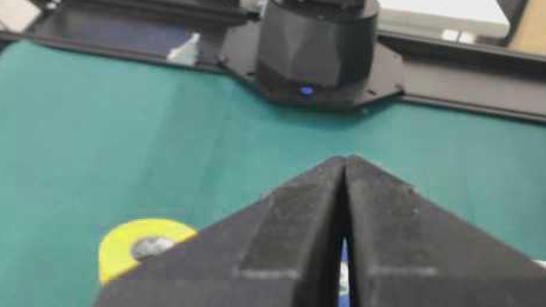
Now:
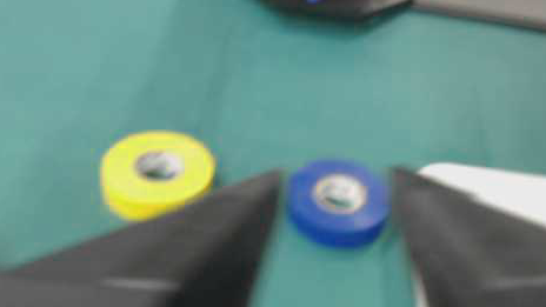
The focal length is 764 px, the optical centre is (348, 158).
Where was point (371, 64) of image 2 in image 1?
[362, 153]
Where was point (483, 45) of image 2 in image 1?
[471, 135]
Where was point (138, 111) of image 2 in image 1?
[134, 198]
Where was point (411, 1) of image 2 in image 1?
[401, 94]
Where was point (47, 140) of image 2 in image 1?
[45, 227]
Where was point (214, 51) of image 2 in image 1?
[210, 141]
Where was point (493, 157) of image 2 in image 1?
hidden
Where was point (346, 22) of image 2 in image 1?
[338, 114]
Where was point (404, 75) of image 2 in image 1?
[395, 164]
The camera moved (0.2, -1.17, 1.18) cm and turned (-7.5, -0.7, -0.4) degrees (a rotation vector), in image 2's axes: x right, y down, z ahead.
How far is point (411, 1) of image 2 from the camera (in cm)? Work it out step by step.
In image 1: (401, 94)
Lens distortion: small
Corrected for the turn = (401, 94) rotated by (7.5, 0.7, 0.4) degrees = (412, -8)
Parallax in y = -8 − 1 = -9 px, too small to triangulate
Estimated depth ≈ 78.1 cm
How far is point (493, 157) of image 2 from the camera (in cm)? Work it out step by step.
In image 1: hidden, so can't triangulate
Estimated depth ≈ 62.8 cm
